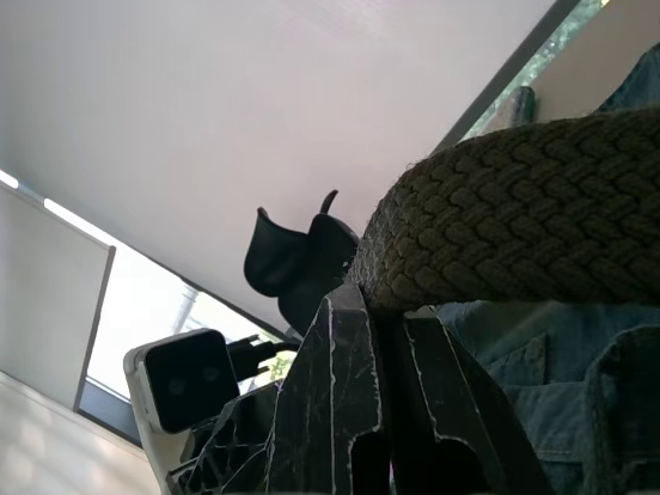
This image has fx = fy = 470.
Question: depth from camera for the spot at <579, 220>
Use inches.
Answer: 2.4

Question: Could you tell me how far apart the spot at <446, 57> and the spot at <151, 454> really are? Use inches.
Answer: 32.3

Question: How far is the spot at <613, 1> away from the spot at <579, 220>? Use inches.
Answer: 24.1

Question: Is it the case that the spot at <613, 1> lies farther from the camera than the spot at <126, 69>?
Answer: No.

Question: In terms of distance to the camera, which is greater: the spot at <446, 57> or the spot at <151, 454>?
Answer: spot at <446, 57>

Question: distance from camera to the spot at <303, 114>? Use inches.
Answer: 42.0

